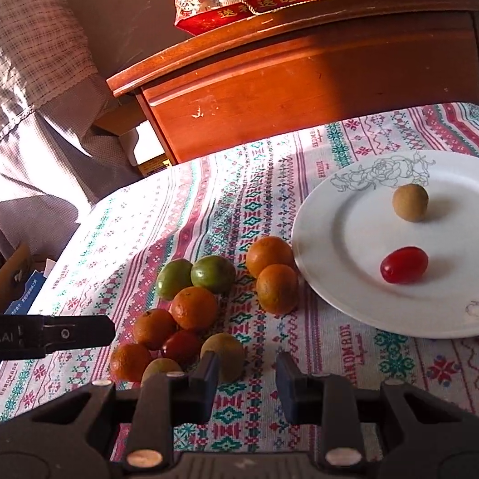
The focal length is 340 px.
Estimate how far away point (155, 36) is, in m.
0.657
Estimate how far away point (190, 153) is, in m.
0.443
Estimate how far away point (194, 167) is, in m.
0.412
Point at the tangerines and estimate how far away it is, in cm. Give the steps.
Pixel: (193, 307)
Edges: (170, 304), (217, 314)
Span in pixels = sqrt((217 - 170)**2 + (314 - 304)**2) = 48 px
Actual span ~ 3.3 cm
Distance = focal length * actual span / span in pixels = 340 * 3.3 / 48 = 23.4 cm
